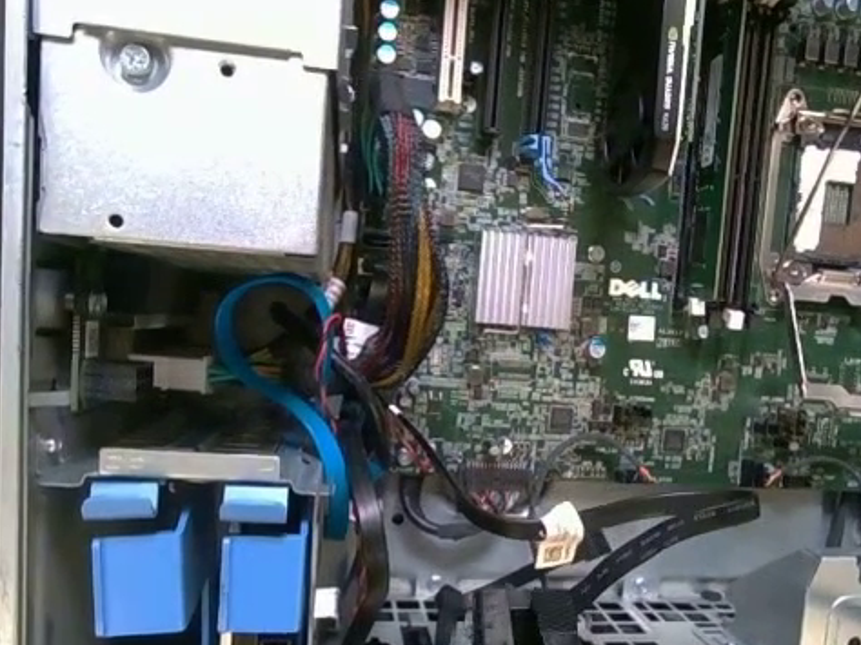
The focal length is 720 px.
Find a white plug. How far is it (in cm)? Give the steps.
Location: (556, 538)
Edges: (556, 567), (566, 502)
Size in pixels = √((566 − 556)² + (567 − 502)²) = 66 px
Physical size ≈ 2.1 cm
Depth = focal length × physical size ÷ size in pixels = 720 × 2.1 ÷ 66 = 22.9 cm
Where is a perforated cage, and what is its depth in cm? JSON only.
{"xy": [680, 635], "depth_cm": 32.2}
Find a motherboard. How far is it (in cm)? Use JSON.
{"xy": [643, 409], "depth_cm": 33.5}
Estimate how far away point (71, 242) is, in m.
0.174
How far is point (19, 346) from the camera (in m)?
0.158
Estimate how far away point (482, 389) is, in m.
0.329
